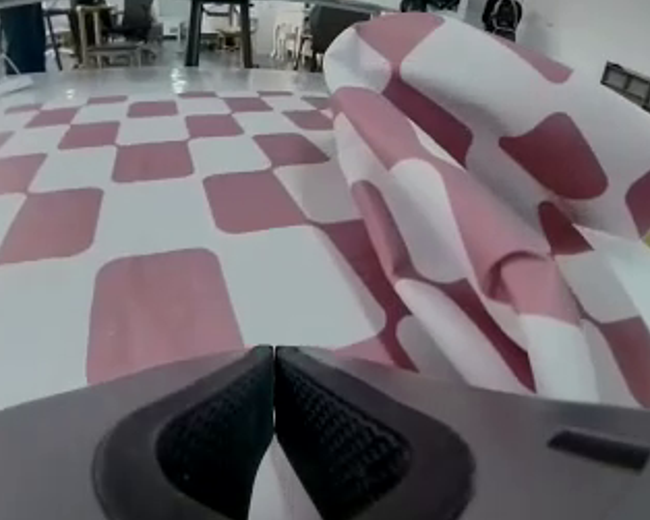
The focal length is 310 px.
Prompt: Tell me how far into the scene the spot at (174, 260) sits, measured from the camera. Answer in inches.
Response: 6.5 in

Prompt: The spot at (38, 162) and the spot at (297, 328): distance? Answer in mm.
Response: 281 mm

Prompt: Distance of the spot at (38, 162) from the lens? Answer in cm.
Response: 20.6 cm

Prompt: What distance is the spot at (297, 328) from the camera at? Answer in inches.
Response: 5.9 in

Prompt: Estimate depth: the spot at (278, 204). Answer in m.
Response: 0.227 m

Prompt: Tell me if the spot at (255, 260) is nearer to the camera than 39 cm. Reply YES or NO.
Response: YES

